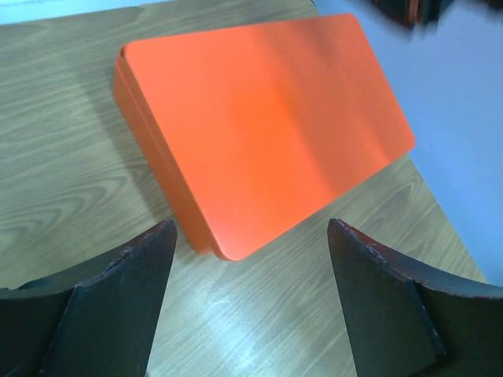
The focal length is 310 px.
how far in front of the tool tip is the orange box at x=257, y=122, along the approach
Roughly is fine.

15 centimetres.

